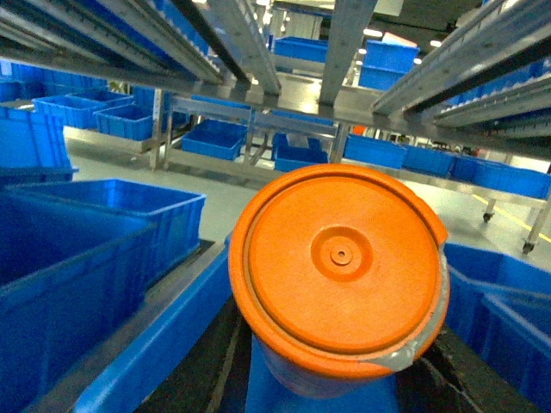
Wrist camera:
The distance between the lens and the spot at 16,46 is 0.936 metres.
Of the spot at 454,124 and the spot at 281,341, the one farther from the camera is the spot at 454,124.
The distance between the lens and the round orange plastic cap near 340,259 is 0.066 metres.
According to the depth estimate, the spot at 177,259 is 0.904 metres from the camera.
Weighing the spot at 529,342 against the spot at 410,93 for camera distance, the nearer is the spot at 529,342.
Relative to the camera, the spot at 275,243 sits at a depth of 0.068 metres.
